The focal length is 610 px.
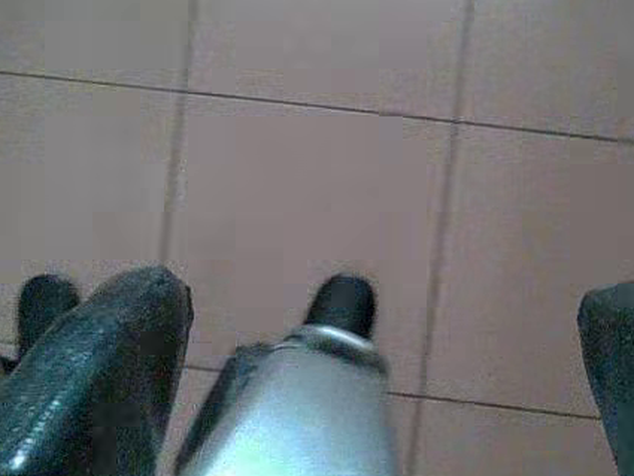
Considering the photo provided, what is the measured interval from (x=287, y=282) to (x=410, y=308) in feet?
0.453

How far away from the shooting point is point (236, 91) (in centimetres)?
66.8

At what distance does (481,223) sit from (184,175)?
32.7cm

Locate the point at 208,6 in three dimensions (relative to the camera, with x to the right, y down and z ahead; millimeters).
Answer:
(-117, -248, 671)

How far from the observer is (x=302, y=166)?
2.179 feet

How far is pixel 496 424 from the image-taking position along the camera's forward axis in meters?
0.646

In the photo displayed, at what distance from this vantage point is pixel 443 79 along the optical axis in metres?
0.659

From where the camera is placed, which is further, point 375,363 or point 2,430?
point 375,363

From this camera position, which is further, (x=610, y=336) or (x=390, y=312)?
(x=390, y=312)

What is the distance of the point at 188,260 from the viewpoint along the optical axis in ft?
2.190

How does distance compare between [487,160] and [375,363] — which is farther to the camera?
[487,160]

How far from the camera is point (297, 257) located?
0.663 m

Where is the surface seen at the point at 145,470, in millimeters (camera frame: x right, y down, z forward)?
(-23, 31, 80)

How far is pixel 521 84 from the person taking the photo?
65.6 centimetres

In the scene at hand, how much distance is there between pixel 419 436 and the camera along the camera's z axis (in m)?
0.650

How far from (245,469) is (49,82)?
63.5 cm

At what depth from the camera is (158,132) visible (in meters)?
0.670

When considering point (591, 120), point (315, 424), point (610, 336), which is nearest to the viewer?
point (610, 336)

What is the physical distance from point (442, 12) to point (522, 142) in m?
0.164

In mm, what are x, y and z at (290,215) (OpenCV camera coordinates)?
(-29, -24, 664)

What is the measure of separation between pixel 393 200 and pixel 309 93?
147mm

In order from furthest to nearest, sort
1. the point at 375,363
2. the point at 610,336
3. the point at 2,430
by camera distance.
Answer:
the point at 375,363 > the point at 610,336 > the point at 2,430

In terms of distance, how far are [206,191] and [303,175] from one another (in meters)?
0.107
